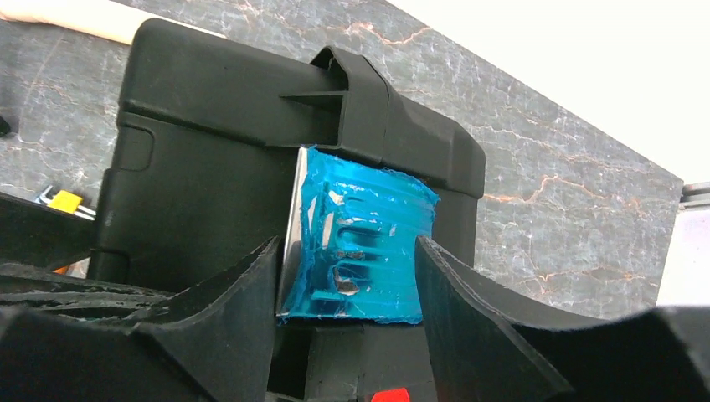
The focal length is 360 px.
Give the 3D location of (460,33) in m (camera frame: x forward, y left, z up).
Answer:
(0.431, -0.129, 0.203)

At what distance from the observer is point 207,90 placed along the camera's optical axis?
0.506 ft

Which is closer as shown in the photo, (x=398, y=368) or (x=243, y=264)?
(x=243, y=264)

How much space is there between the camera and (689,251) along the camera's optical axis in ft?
1.64

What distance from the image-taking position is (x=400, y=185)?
16.8 cm

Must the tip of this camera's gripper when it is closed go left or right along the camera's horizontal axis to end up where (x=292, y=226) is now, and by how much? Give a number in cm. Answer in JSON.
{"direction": "left", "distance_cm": 2.1}

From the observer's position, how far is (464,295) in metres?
0.09

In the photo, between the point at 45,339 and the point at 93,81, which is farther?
the point at 93,81

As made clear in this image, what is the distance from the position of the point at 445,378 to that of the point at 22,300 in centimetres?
11.0

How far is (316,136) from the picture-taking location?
17.0cm

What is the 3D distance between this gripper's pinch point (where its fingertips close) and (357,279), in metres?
0.01

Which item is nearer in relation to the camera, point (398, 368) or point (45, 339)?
point (45, 339)

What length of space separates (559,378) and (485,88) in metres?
0.45

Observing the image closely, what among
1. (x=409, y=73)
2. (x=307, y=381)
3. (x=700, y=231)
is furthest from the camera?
(x=700, y=231)

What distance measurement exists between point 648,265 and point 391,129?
19.06 inches

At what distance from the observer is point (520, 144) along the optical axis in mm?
444

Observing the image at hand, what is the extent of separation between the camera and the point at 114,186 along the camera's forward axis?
14.1 centimetres

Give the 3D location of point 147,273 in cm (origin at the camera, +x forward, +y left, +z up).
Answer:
(14.2, 8.1, -2.8)

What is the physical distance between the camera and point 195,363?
0.06m

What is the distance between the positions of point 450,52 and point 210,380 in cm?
45.0

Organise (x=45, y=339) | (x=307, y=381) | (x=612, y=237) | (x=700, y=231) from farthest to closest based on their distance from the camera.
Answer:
(x=700, y=231) > (x=612, y=237) > (x=307, y=381) > (x=45, y=339)

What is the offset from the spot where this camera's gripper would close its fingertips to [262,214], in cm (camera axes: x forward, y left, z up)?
(1.1, 3.9, 1.2)

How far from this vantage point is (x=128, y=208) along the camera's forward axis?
5.57 inches

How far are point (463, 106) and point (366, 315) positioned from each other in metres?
0.35

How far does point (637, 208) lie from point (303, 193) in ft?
1.71

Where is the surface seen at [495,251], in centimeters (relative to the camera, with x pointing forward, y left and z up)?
(41.6, -16.4, -5.7)

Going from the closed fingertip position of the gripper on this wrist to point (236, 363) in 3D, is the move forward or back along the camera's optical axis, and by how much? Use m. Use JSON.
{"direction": "back", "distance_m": 0.063}
